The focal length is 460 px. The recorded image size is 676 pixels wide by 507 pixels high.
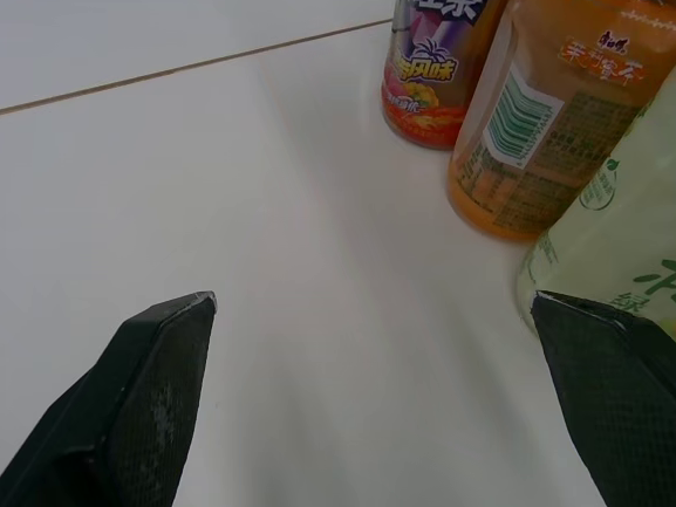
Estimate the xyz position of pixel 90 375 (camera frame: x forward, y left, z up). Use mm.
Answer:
(64, 35, -17)

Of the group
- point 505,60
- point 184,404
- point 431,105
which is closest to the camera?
point 184,404

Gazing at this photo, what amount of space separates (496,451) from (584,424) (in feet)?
0.329

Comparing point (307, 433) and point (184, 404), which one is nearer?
point (184, 404)

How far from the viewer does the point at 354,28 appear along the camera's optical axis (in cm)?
29.2

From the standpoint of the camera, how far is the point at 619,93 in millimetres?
134

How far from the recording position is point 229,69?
267 millimetres

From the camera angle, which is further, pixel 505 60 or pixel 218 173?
pixel 218 173

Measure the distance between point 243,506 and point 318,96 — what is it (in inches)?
8.05

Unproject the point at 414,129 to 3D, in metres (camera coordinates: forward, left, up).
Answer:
(0.230, -0.038, 0.061)

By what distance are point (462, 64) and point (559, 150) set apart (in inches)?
2.38

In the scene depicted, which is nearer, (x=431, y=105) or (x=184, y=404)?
(x=184, y=404)

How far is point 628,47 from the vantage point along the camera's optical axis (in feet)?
0.406

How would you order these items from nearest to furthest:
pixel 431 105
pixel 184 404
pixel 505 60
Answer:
1. pixel 184 404
2. pixel 505 60
3. pixel 431 105

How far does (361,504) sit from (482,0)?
0.186 meters

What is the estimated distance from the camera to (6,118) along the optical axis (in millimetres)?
242

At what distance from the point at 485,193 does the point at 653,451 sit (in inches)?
5.54

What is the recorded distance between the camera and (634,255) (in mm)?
139

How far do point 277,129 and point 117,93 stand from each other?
9.3cm

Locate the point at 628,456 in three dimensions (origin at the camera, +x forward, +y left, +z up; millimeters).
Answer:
(70, -45, -31)

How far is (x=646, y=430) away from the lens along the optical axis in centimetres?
6.6

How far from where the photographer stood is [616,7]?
0.119 metres

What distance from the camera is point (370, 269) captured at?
20.8 cm
